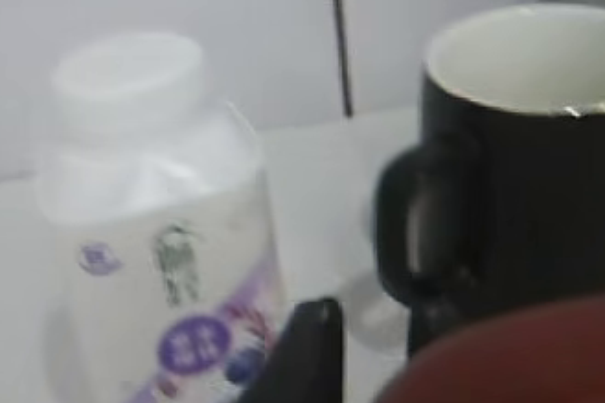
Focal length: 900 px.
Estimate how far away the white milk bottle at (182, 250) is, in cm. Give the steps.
True span ≈ 5.3 cm
Endpoints: (65, 280), (273, 227)
Span in the image = √((273 - 65)² + (280 - 227)²) = 215 px
Distance = focal length · true span / span in the image = 900 · 5.3 / 215 = 22.2 cm
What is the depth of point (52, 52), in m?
0.402
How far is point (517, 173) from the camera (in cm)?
26.7
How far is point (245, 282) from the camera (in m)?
0.237
